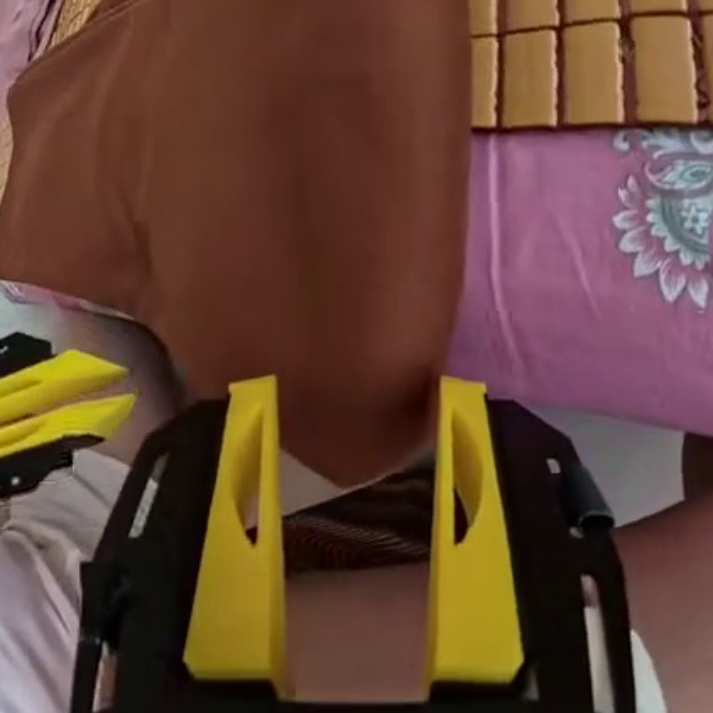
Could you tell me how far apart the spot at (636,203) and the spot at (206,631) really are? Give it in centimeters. 18.8
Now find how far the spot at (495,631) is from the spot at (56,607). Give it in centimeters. 31.9
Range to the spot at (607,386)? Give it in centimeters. 19.0
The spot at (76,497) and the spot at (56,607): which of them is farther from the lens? spot at (76,497)
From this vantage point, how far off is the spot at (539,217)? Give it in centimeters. 18.1
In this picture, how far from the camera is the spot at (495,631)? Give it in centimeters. 6.1
